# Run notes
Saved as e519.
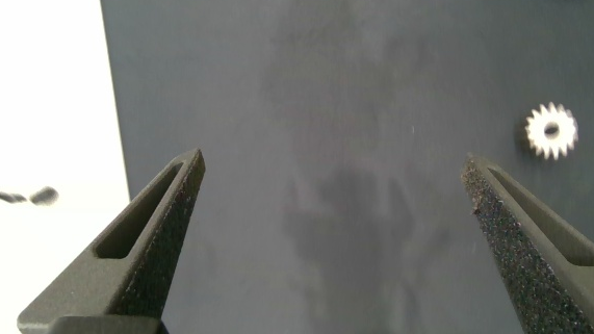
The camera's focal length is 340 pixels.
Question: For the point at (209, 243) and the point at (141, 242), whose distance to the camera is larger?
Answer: point at (209, 243)

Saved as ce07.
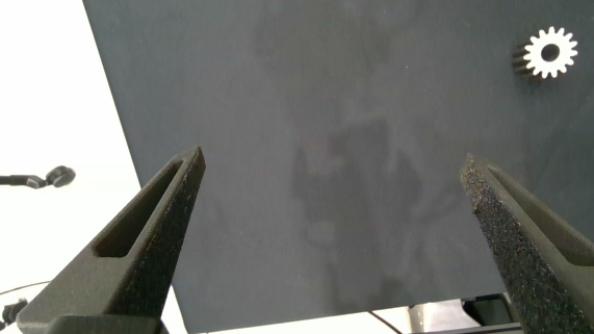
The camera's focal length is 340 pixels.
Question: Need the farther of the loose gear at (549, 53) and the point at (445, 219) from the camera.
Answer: point at (445, 219)

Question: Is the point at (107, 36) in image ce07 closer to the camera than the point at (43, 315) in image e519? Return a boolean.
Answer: False

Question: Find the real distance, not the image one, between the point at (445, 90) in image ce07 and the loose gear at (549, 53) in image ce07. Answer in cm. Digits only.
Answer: 8.9

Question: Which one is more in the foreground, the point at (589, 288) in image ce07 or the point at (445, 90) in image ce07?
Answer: point at (589, 288) in image ce07

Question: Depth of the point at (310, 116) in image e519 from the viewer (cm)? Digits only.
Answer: 35.6

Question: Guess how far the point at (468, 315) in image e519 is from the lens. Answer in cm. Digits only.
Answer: 33.3

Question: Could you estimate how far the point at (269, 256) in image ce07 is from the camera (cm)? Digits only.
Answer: 38.9

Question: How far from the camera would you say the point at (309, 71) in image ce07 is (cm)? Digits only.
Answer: 34.9

